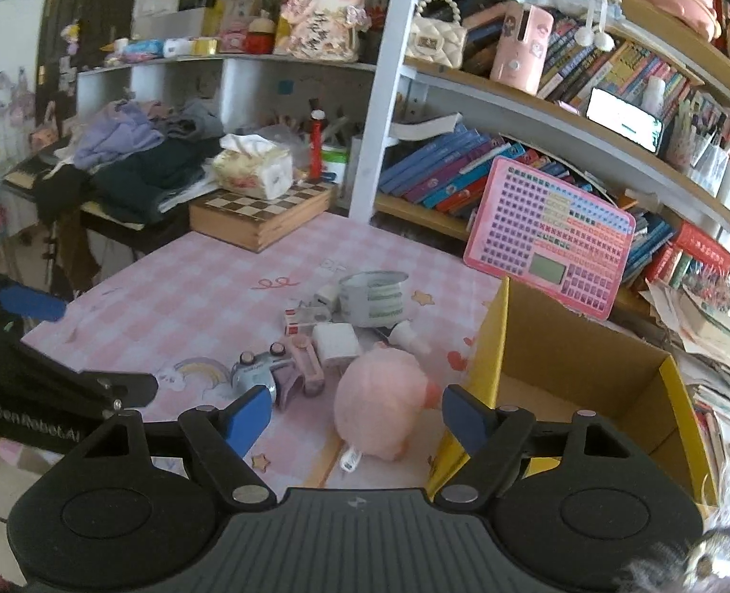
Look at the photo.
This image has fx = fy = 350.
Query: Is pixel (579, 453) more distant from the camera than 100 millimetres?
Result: no
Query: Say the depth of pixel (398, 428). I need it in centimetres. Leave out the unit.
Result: 25.8
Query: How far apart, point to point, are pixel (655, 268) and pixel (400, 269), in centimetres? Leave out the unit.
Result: 58.1
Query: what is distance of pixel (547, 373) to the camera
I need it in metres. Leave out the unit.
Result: 0.378
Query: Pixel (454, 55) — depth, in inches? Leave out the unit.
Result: 19.8
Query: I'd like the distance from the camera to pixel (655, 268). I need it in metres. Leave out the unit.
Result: 0.583
